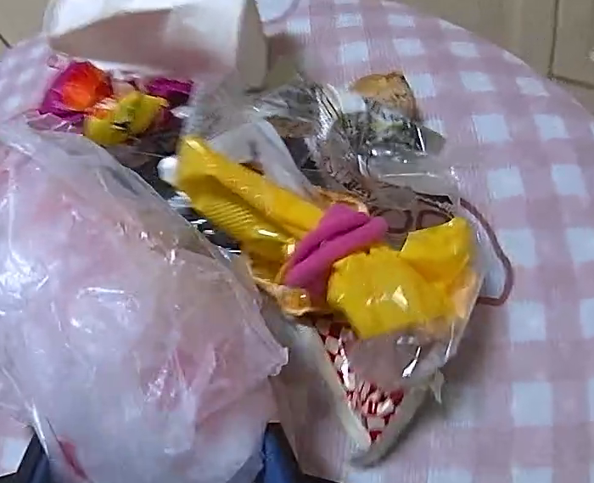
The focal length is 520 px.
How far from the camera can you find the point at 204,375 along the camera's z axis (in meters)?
0.10

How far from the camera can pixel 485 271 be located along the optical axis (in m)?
0.16

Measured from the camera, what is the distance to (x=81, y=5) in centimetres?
18.7

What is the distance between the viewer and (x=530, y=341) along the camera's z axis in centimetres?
14.2

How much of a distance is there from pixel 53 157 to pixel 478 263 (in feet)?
0.35

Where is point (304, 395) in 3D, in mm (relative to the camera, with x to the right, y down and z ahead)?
(3, 44, 148)

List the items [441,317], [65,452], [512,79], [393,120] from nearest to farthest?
1. [65,452]
2. [441,317]
3. [393,120]
4. [512,79]

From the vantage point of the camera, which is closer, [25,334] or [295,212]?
[25,334]

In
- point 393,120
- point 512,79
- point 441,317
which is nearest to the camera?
point 441,317

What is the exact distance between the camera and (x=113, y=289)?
0.10 m

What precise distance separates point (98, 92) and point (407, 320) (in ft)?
0.41

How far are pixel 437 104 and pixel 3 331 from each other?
0.17 meters

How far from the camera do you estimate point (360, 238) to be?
116mm

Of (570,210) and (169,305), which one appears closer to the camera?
(169,305)

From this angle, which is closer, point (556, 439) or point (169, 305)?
point (169, 305)

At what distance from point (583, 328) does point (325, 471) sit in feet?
0.29

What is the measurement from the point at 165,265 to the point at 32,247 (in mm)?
30

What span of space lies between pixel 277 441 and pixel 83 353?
0.04m

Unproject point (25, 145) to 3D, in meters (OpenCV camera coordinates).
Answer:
(-0.065, -0.025, 0.115)

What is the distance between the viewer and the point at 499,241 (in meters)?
0.16

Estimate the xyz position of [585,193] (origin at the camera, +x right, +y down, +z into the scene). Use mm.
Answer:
(101, -19, 161)

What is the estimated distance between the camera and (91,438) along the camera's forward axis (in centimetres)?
9.2

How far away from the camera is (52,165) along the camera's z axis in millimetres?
112
